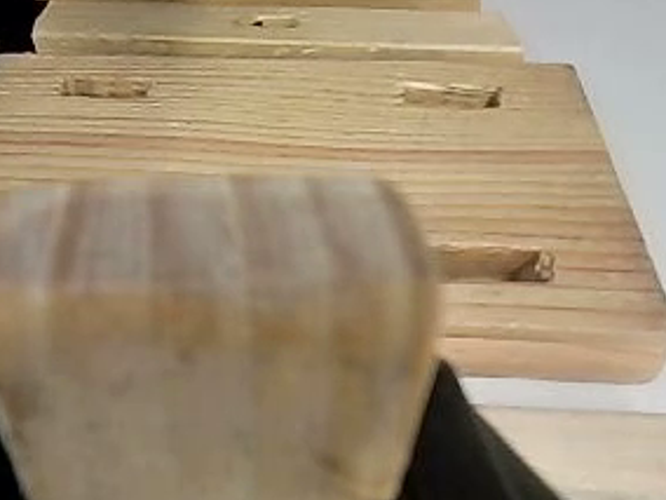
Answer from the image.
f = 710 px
> depth of the short crossbar located at (207, 458)
No need to be exact.
About 6 cm.
> How far is the point at (66, 451) from me, looking through this camera? No need to be exact.
About 6 cm.
> I need to know: is the point at (418, 149) over 10 cm from the camera? Write 1 for yes and 0 for no.
1
> How far apart are the short crossbar located at (207, 458) and the point at (641, 456) in real space, point to point? No need to be exact.
About 16 cm.
> what is distance between the point at (418, 149) and the point at (179, 123)
No need to be exact.
About 9 cm.
> Looking at this photo, what's the depth of the point at (542, 188)? No need to be exact.
About 25 cm.
